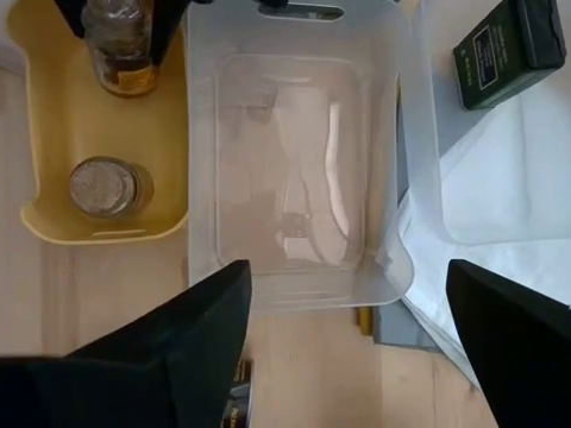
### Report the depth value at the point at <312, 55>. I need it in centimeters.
About 31.9 cm.

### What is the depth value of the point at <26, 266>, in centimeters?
That's 30.0 cm.

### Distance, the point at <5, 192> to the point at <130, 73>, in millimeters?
Straight line: 136 mm.

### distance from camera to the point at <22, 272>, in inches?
Close to 11.8 in.

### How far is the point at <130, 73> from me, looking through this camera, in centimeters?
It's 25.8 cm away.

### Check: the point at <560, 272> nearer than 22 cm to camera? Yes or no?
no

